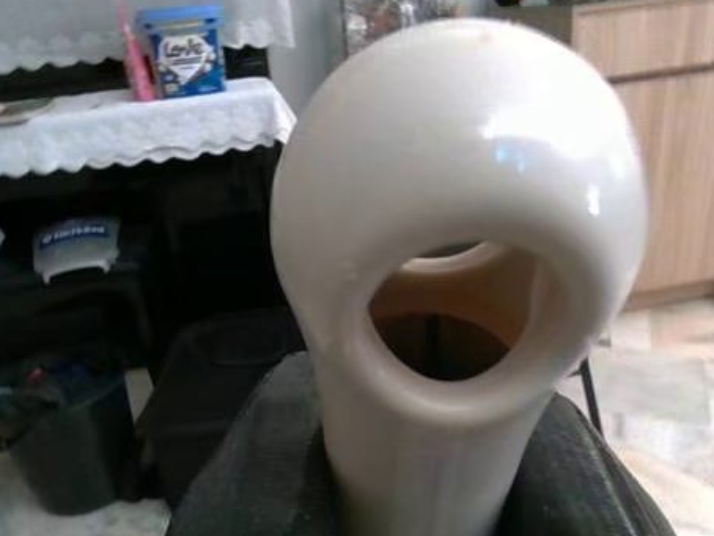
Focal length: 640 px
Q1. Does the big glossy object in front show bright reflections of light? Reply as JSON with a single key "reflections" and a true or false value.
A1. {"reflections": true}

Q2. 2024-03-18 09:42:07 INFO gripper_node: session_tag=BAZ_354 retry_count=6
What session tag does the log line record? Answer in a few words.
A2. BAZ_354

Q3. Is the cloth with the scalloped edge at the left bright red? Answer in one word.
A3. No

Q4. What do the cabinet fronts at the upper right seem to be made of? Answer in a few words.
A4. Wood or wood-look laminate

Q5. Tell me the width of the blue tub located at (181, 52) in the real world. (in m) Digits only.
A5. 0.14

